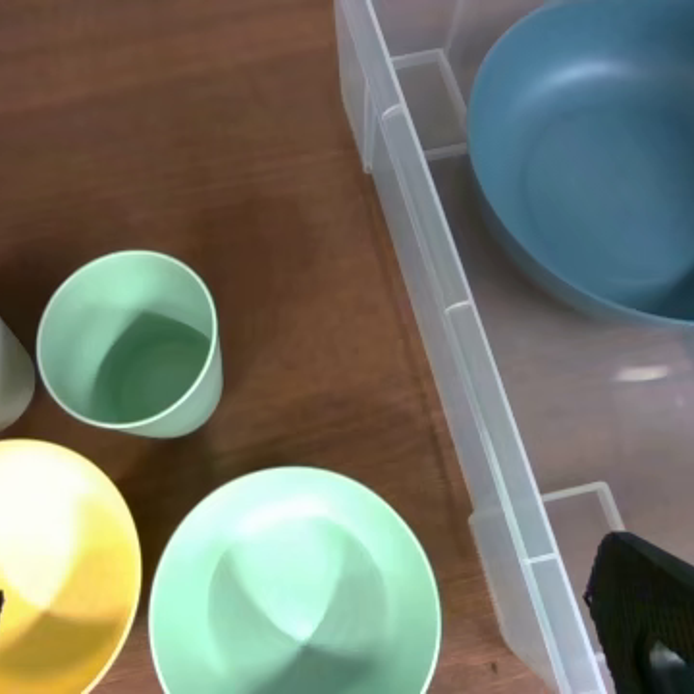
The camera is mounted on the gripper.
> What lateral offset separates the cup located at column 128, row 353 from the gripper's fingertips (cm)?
9.1 cm to the left
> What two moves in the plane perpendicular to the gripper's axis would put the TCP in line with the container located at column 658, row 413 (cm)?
18.8 cm to the right, 10.1 cm down
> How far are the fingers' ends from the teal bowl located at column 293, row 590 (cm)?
22.3 cm
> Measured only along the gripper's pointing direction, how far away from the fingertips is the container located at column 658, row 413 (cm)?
20.6 cm
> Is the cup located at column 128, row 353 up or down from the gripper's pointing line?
down
